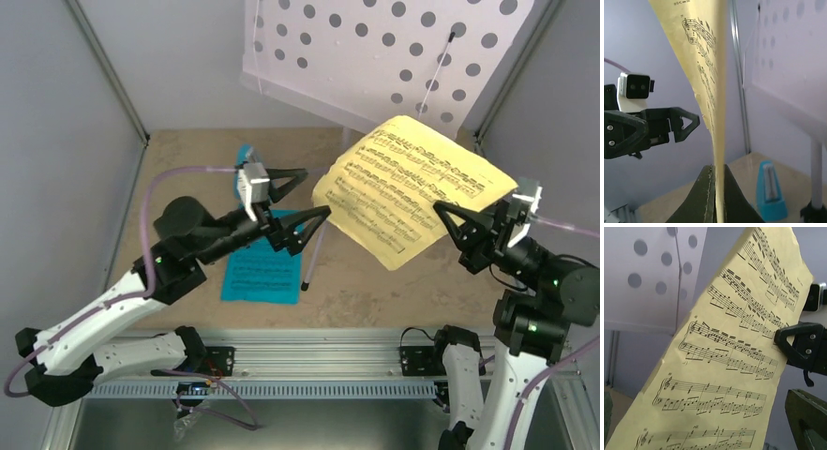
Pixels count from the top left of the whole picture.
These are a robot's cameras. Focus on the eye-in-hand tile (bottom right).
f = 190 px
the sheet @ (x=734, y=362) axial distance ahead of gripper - 8.6 centimetres
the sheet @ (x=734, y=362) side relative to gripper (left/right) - Right
